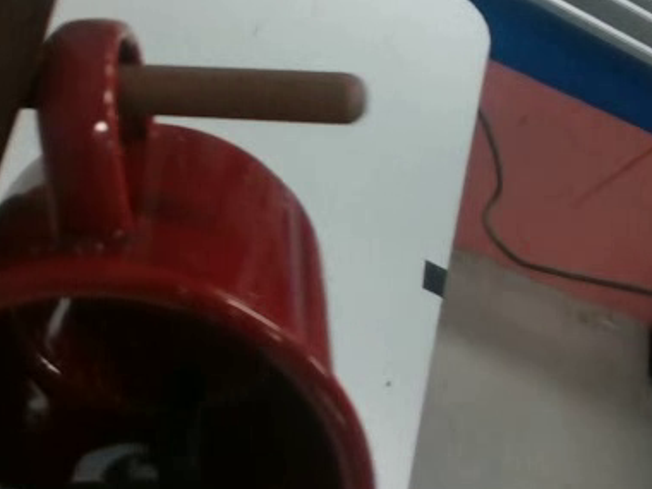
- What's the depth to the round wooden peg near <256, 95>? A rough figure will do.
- From the viewpoint of this photo, the round wooden peg near <256, 95> is 7 in away.
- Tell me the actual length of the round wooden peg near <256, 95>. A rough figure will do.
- The longest measurement of the round wooden peg near <256, 95> is around 2 in.
